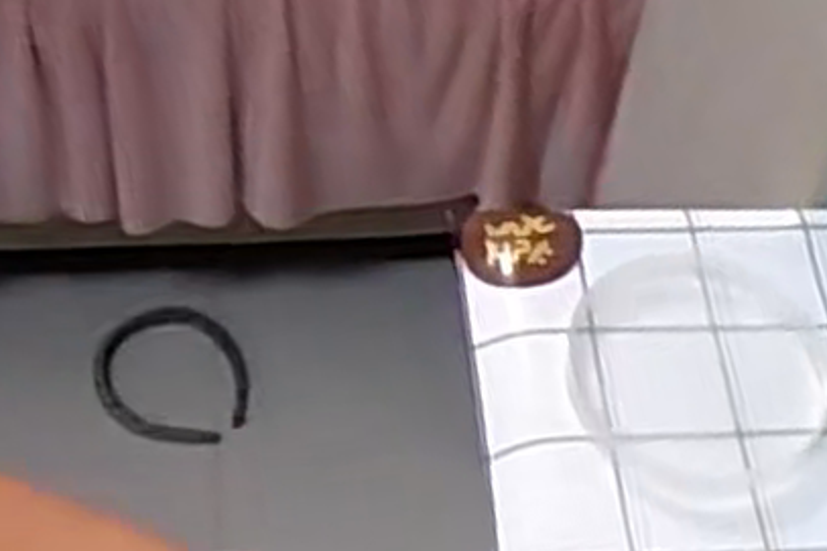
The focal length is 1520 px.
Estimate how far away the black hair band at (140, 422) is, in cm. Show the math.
Opposite edges: (92, 377), (250, 377)
Actual size ≈ 14.8 cm
Size in the image = 250 - 92 = 158 px
Distance from the camera = focal length · actual size / size in the image = 1520 · 14.8 / 158 = 142.4 cm
